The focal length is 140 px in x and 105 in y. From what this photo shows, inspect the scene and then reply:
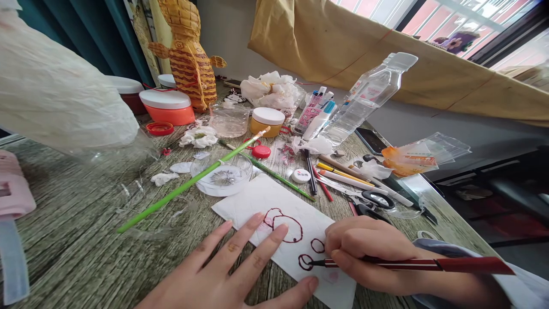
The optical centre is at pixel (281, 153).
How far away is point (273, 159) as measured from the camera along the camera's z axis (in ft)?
0.793

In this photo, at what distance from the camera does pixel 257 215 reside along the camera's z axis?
0.154 metres

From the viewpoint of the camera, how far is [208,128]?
0.212 metres

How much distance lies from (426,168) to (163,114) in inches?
19.72

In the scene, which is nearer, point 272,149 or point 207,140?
point 207,140

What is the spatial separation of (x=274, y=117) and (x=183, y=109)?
15.9 centimetres

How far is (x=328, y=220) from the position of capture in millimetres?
179

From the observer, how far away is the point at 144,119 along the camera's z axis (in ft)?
0.777

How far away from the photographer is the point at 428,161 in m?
0.253

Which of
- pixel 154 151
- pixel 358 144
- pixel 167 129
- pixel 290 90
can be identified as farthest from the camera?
pixel 358 144

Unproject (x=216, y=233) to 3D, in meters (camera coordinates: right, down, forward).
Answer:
(-0.063, 0.102, 0.132)

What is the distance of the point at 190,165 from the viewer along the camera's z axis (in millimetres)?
189

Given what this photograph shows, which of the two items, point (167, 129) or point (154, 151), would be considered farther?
point (167, 129)

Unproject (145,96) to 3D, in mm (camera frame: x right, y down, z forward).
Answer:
(-211, -117, 211)

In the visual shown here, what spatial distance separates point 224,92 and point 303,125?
0.941 feet

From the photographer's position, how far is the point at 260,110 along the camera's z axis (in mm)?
264

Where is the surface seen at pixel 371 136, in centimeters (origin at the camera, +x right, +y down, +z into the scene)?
(28.3, -7.4, 43.5)

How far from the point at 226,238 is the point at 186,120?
255 mm

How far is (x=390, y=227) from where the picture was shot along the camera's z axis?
0.399 ft

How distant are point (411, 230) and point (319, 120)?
0.279 m

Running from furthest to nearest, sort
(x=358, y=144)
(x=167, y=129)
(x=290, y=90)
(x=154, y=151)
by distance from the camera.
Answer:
(x=358, y=144)
(x=290, y=90)
(x=167, y=129)
(x=154, y=151)

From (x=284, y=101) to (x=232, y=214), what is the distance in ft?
0.941
